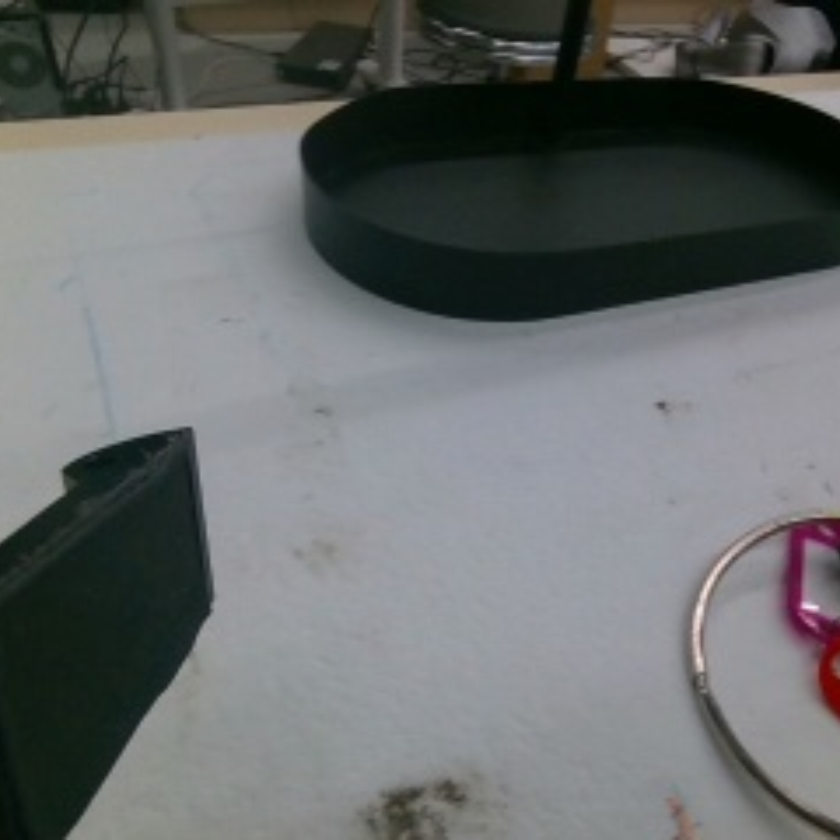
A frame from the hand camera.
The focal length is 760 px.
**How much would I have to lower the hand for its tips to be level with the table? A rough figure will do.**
To bring its tips level with the table, the hand must descend 9 centimeters.

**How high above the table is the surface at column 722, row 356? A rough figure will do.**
Measured up from the table, the surface at column 722, row 356 is at 0 centimeters.

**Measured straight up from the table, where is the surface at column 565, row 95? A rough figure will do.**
Relative to the table, the height of the surface at column 565, row 95 is 3 centimeters.

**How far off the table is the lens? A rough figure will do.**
The camera is 17 centimeters above the table.

